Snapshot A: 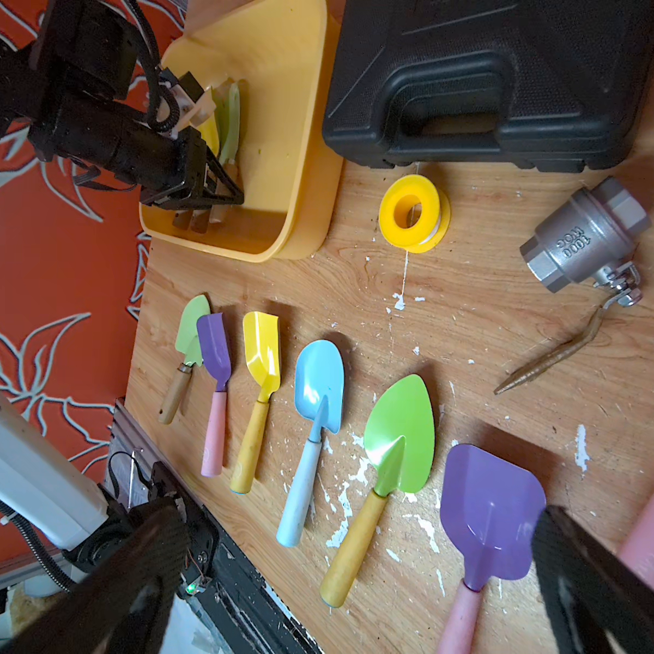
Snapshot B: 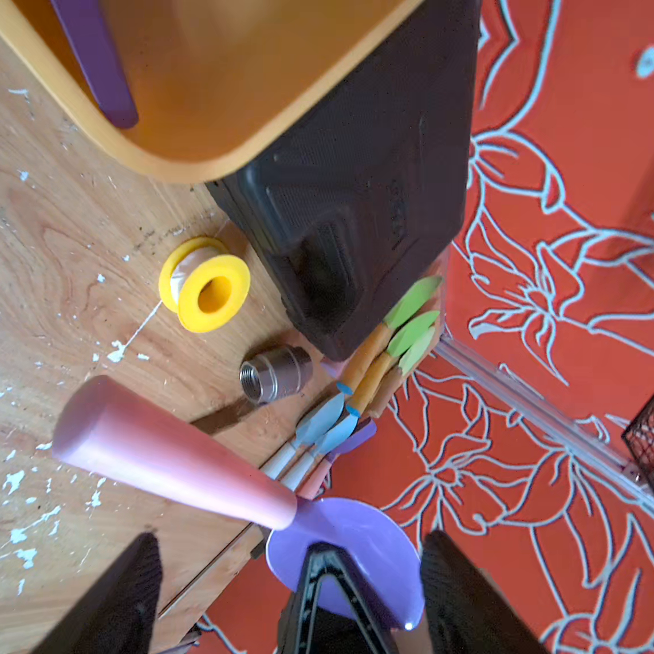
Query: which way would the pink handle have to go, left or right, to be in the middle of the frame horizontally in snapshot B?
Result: right
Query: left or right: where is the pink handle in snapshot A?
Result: right
